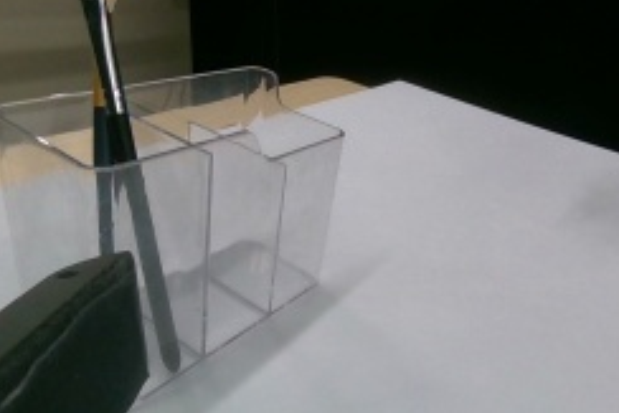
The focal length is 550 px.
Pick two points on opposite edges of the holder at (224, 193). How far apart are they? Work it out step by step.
Physical size ≈ 13.1 cm
Edge pixels: (16, 259), (331, 204)
Apparent size = √((331 − 16)² + (259 − 204)²) = 320 px
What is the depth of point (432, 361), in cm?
25.8
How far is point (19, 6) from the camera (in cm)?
136.0
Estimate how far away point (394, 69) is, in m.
1.385
